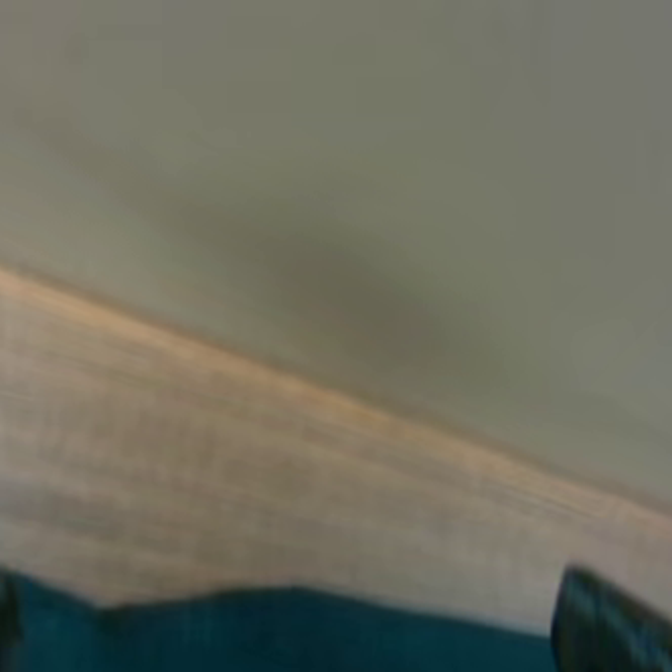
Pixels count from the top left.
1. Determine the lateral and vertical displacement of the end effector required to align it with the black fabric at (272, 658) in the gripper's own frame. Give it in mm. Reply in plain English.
It's 7mm left and 141mm down.
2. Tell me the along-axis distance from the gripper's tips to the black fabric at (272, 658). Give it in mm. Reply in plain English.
About 107mm.
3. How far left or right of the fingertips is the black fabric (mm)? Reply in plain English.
7mm left.
